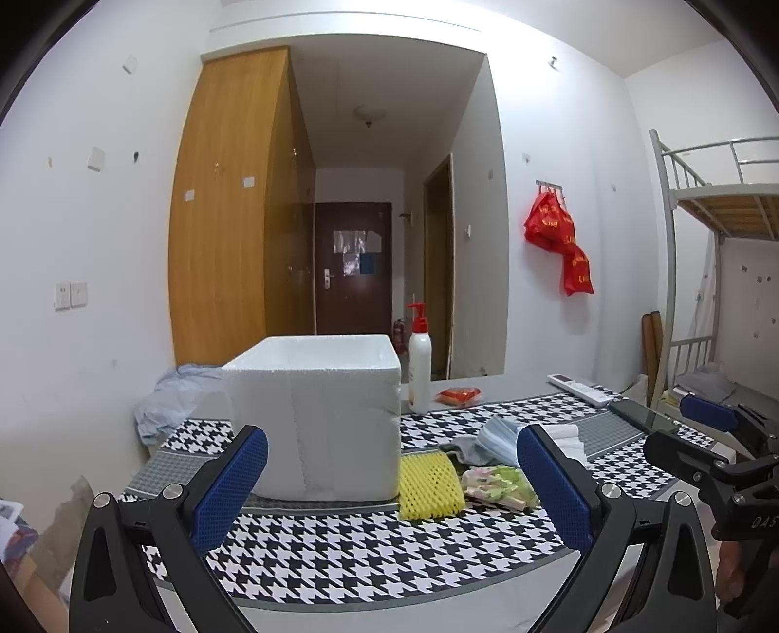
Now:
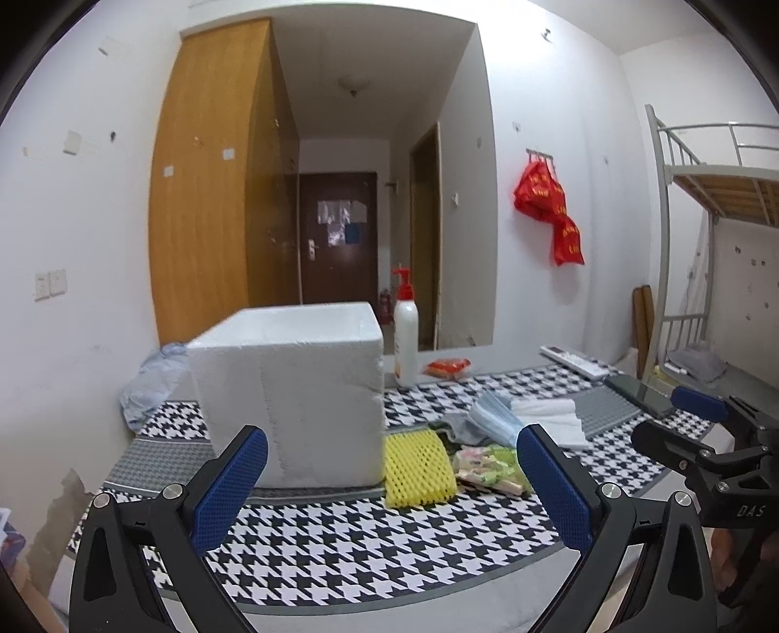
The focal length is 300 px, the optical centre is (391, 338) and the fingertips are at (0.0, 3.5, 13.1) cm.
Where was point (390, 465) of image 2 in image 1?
[404, 482]
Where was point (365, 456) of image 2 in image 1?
[382, 474]
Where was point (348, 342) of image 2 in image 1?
[370, 370]
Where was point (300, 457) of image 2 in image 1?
[322, 474]
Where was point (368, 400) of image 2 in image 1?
[386, 422]
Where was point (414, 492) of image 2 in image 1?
[426, 506]
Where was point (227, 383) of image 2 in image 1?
[259, 404]
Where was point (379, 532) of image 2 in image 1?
[392, 541]
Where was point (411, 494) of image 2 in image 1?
[423, 508]
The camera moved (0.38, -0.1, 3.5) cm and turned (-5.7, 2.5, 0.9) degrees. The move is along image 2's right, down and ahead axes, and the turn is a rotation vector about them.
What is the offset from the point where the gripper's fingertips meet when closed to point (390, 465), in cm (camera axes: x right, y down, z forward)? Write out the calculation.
Match in image 1: (404, 482)
Lens distortion: too large to triangulate
Depth by eye ≈ 30.5 cm
Right of the camera ≈ -0.1 cm
Down from the camera ≈ 13.7 cm
Offset = (right, down, depth) − fingertips = (-0.1, 13.7, 30.5) − (0.0, 3.5, 13.1) = (-0.1, 10.2, 17.4) cm
Between the fingers? no
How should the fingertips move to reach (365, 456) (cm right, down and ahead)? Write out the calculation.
Match in image 1: (382, 474)
Lens distortion: too large to triangulate
Depth by eye ≈ 27.3 cm
Right of the camera ≈ -2.5 cm
Down from the camera ≈ 11.4 cm
Offset = (right, down, depth) − fingertips = (-2.5, 11.4, 27.3) − (0.0, 3.5, 13.1) = (-2.5, 7.9, 14.2) cm
Between the fingers? no
